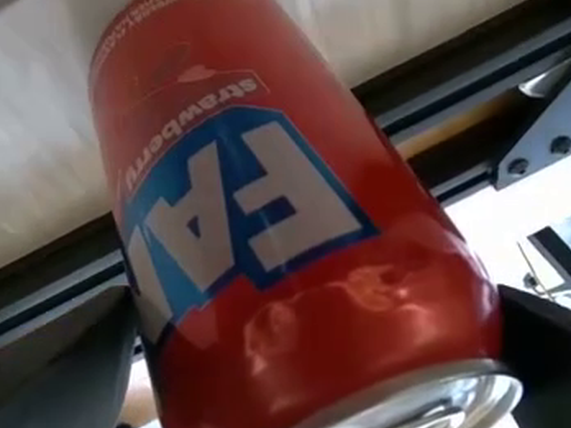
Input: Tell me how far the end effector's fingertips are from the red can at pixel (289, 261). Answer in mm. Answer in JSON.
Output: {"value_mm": 26}
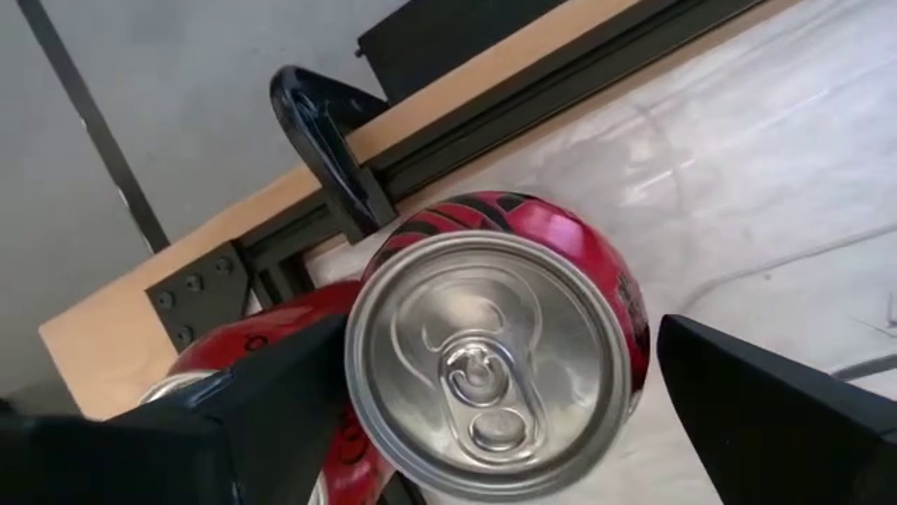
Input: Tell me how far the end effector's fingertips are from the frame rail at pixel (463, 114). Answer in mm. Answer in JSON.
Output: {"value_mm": 110}
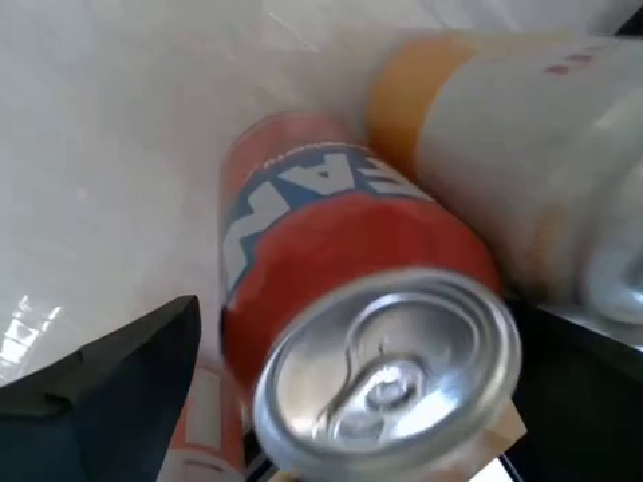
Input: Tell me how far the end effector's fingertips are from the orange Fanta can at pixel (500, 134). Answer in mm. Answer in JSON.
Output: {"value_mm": 57}
